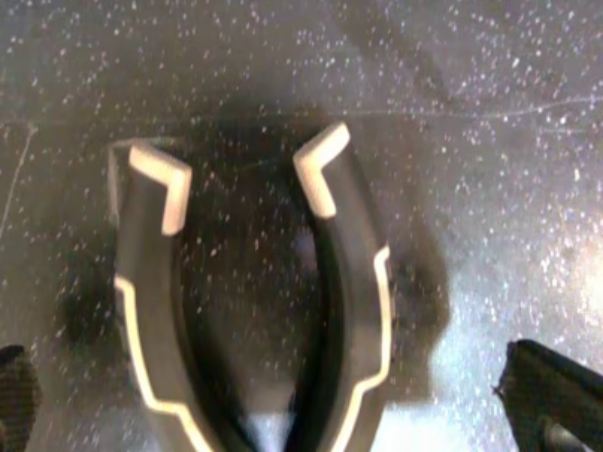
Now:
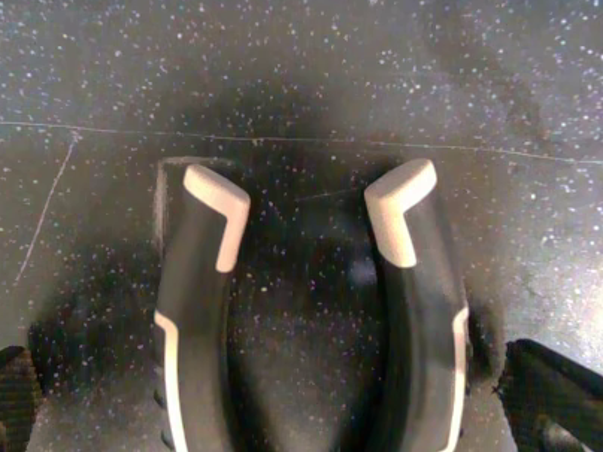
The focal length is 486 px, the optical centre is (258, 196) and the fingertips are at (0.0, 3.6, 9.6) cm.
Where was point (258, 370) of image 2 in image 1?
[215, 325]
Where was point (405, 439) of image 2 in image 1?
[343, 368]
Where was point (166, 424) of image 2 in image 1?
[132, 374]
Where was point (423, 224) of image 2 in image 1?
[339, 177]
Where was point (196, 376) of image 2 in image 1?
[154, 329]
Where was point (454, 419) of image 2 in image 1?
[384, 346]
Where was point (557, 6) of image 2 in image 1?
out of view
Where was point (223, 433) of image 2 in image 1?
[183, 378]
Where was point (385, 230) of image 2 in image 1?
[309, 187]
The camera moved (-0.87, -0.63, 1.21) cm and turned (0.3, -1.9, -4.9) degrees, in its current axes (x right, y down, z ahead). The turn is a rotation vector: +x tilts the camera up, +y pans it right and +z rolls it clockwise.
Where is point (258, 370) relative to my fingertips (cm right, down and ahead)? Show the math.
Match in image 1: (215, 325)
Lens distortion: small
Corrected for the turn = (215, 325) rotated by (-0.3, 1.9, 4.9) degrees = (220, 324)
Parallax in y = 324 − 370 = -46 px
Pixels from centre = 324 − 196 = 128 px
Depth = (focal length × move down − pixels from centre × move ahead) / parallax = (486 × (-0.63) − 128 × 1.21) / (-46) = (-306.18 − 154.88) / (-46) = -461.06 / (-46) = 10.0 cm
Right of the camera = (x − centre x) × depth / focal length = (258 − 258) × 10.0 / 486 = 0.0 cm
Down from the camera = (y − centre y) × depth / focal length = (370 − 196) × 10.0 / 486 = 3.6 cm
Offset = (right, down, depth) − fingertips = (0.0, 3.6, 10.0) − (0.0, 3.6, 9.6) = (0.0, 0.0, 0.4) cm
Between the fingers? yes
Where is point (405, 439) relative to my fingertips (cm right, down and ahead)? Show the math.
Match in image 1: (343, 368)
Lens distortion: small
Corrected for the turn = (343, 368) rotated by (-0.3, 1.9, 4.9) degrees = (345, 379)
Parallax in x = 345 − 405 = -60 px
Pixels from centre = 345 − 258 = 87 px
Depth = (focal length × move right − pixels from centre × move ahead) / parallax = (486 × (-0.87) − 87 × 1.21) / (-60) = (-422.82 − 105.27) / (-60) = -528.09 / (-60) = 8.8 cm
Right of the camera = (x − centre x) × depth / focal length = (405 − 258) × 8.8 / 486 = 2.7 cm
Down from the camera = (y − centre y) × depth / focal length = (439 − 196) × 8.8 / 486 = 4.4 cm
Offset = (right, down, depth) − fingertips = (2.7, 4.4, 8.8) − (0.0, 3.6, 9.6) = (2.7, 0.8, -0.8) cm
Between the fingers? maybe
